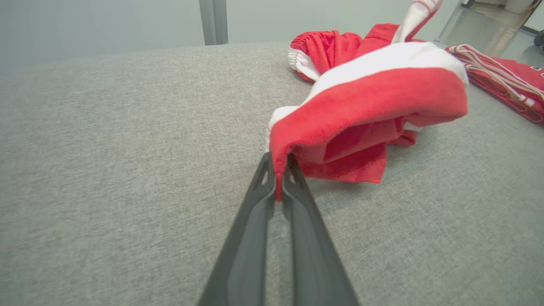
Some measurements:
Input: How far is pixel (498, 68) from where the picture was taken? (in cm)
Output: 25.4
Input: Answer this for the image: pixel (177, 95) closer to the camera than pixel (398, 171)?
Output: no
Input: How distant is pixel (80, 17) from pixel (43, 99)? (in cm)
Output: 42.8
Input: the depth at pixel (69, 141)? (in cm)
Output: 14.4
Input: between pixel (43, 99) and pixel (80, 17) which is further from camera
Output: pixel (80, 17)
